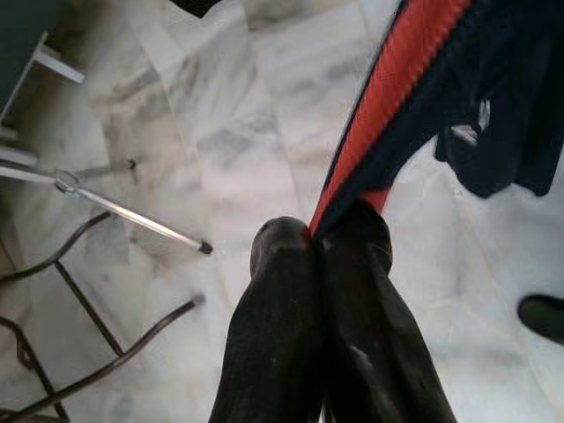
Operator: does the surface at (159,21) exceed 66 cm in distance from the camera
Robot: Yes.
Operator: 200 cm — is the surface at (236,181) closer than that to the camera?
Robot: Yes.
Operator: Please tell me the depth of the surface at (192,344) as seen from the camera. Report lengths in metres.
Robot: 0.861
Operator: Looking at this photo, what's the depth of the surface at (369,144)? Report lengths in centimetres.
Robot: 6.9
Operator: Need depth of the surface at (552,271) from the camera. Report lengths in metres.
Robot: 0.573
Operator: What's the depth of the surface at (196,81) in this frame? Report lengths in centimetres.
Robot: 102.0
